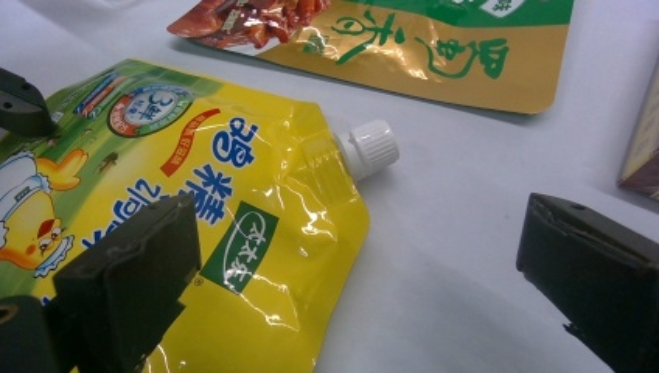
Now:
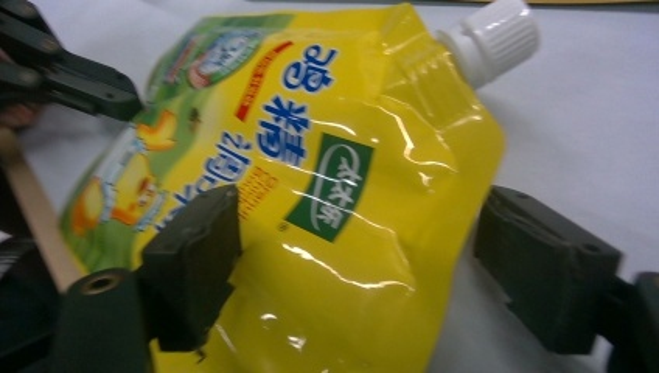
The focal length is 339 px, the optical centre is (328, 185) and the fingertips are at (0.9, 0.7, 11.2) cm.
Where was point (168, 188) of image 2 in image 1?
[75, 233]
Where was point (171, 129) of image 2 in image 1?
[79, 167]
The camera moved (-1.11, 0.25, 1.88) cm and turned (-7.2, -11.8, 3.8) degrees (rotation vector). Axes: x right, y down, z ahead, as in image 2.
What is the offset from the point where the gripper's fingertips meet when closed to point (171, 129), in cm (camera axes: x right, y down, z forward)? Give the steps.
In image 1: (79, 167)
Lens distortion: small
With the camera's turn undone = (79, 167) rotated by (7.2, 11.8, -3.8) degrees = (170, 141)
Shift in y = 141 - 129 = 12 px
Pixels from centre = 141 - 185 = -44 px
Depth = (focal length * move down - pixels from centre * move ahead) / shift = (339 * 0.25 - (-44) * 1.88) / 12 = (84.75 - (-82.72)) / 12 = 167.47 / 12 = 14.0 cm
Right of the camera = (x - centre x) * depth / focal length = (171 - 328) * 14.0 / 339 = -6.5 cm
Down from the camera = (y - centre y) * depth / focal length = (129 - 185) * 14.0 / 339 = -2.3 cm
From the fingertips = (right, down, depth) - fingertips = (-6.5, -2.3, 14.0) - (0.9, 0.7, 11.2) = (-7.4, -3.0, 2.8) cm
Between the fingers? no
